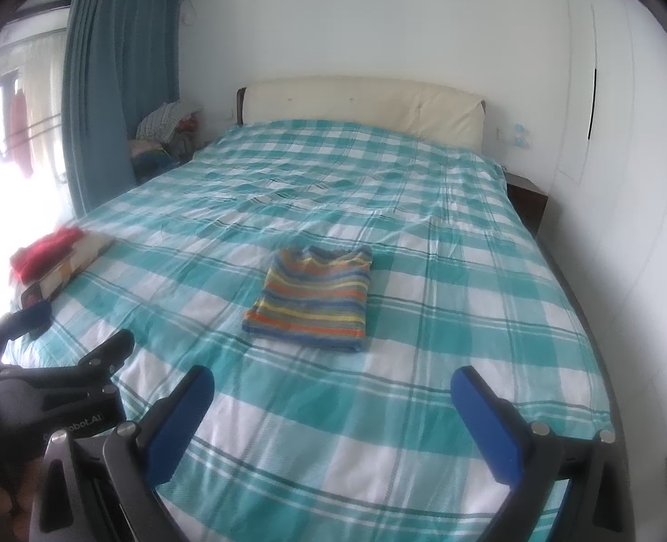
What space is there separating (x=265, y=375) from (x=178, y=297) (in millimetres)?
261

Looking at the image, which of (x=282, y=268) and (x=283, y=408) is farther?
(x=282, y=268)

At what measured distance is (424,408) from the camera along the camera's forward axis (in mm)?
313

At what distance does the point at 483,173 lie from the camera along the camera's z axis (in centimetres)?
121.4

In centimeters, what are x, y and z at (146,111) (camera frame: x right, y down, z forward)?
(-153.4, -135.8, 165.8)

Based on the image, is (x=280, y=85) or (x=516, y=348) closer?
(x=516, y=348)

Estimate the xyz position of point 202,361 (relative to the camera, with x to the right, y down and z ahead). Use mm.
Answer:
(-197, 133, 370)

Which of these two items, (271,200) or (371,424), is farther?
(271,200)

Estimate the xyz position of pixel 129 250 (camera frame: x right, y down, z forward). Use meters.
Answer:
(-0.567, -0.066, 0.631)

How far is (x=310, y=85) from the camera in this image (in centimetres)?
150.3

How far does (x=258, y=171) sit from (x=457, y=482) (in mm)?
1281

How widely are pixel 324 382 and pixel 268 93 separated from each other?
190.0 centimetres

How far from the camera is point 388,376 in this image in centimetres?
35.8

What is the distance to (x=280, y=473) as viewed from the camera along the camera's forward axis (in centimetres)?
24.4

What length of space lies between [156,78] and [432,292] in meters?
2.65

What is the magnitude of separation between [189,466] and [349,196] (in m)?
0.89

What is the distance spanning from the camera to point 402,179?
113.1 cm

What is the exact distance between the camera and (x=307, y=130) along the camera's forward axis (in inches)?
59.59

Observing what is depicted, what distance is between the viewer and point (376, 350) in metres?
0.40

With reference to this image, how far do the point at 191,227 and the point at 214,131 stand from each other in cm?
174.9

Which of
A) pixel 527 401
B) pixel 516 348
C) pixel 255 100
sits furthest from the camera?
pixel 255 100

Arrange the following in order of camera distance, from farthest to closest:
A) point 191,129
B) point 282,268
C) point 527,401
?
point 191,129 > point 282,268 > point 527,401

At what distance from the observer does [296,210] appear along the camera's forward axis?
0.82 m
